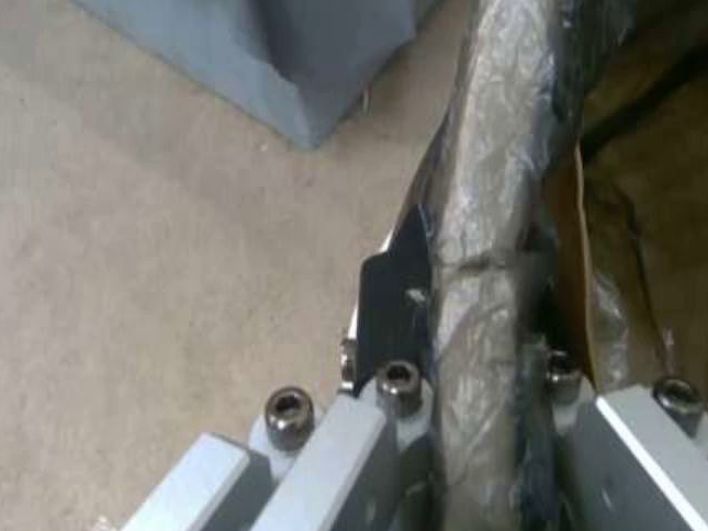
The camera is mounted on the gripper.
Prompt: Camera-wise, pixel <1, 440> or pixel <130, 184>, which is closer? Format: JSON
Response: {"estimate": "pixel <1, 440>"}

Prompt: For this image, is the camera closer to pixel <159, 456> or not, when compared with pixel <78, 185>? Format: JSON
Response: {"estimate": true}

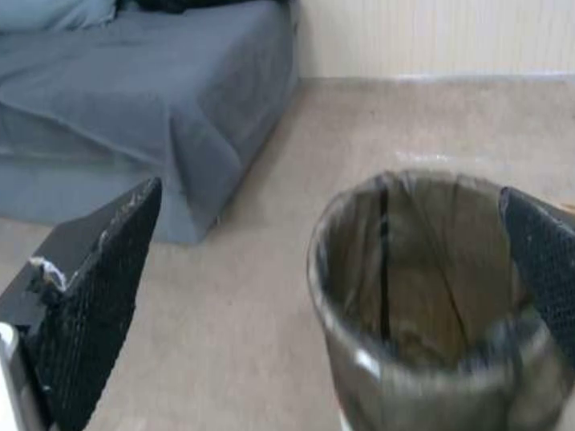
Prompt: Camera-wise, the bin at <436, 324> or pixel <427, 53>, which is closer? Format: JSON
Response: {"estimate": "bin at <436, 324>"}

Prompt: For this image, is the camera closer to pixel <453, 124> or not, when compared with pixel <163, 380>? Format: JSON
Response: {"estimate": false}

